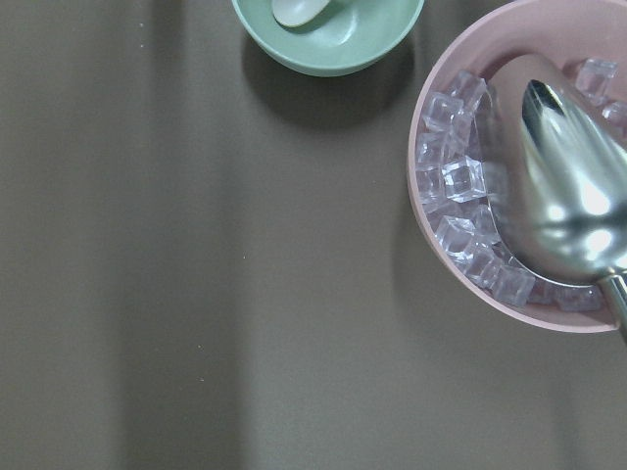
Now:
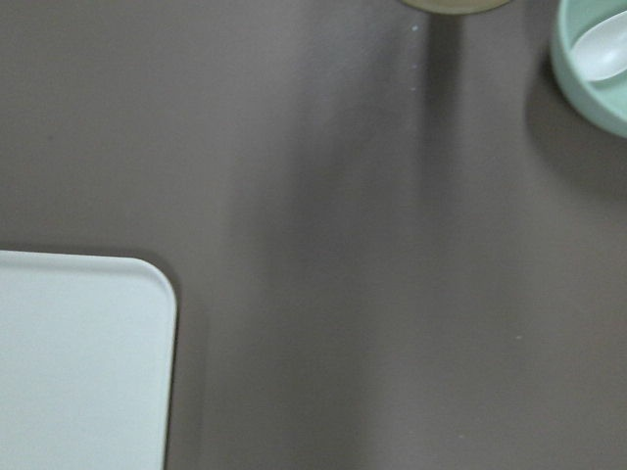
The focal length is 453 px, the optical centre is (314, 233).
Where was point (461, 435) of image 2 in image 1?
[201, 342]
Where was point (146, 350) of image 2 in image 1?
out of view
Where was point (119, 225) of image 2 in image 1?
out of view
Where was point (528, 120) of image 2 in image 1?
[242, 67]
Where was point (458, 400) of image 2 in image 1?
[196, 314]
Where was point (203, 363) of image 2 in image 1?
out of view
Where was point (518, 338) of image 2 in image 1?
[243, 255]
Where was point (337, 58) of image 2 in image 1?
[68, 23]
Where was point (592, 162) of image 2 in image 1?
[297, 98]
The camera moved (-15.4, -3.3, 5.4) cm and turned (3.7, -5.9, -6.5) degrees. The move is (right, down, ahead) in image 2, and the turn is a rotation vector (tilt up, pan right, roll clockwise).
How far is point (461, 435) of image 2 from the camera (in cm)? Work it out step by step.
Match in image 1: (201, 342)
Lens distortion: small
With the camera's turn undone = (201, 342) rotated by (-3.7, 5.9, 6.5) degrees = (235, 360)
Disparity in x = 235 - 461 = -226 px
Pixels from centre = 235 - 314 = -79 px
Depth = (focal length · move right - pixels from centre · move ahead) / disparity = (453 · (-15.4) - (-79) · 5.4) / (-226) = (-6976.2 - (-426.6)) / (-226) = -6549.6 / (-226) = 29.0 cm
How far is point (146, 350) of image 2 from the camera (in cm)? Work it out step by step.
Match in image 1: out of view, so can't triangulate
Depth ≈ 30.8 cm
